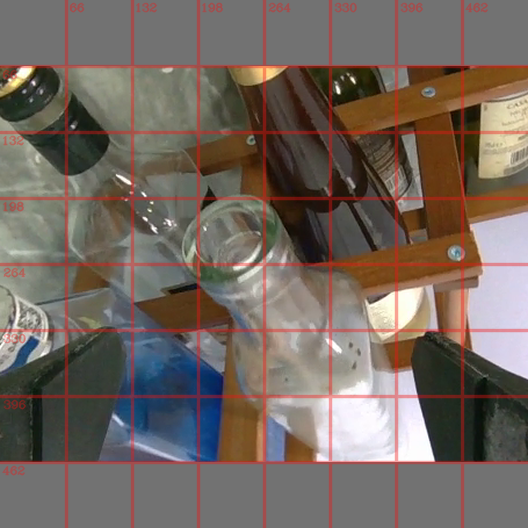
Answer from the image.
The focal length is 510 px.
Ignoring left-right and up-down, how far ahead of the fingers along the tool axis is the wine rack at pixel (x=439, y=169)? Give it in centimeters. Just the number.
12.9
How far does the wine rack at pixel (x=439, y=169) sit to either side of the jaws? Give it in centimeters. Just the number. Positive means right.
8.5
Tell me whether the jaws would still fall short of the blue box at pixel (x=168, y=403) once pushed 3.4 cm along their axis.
No
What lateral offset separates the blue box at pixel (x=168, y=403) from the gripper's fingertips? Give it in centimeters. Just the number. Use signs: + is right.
-5.0
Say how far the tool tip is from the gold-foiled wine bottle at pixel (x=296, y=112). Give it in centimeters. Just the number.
11.7
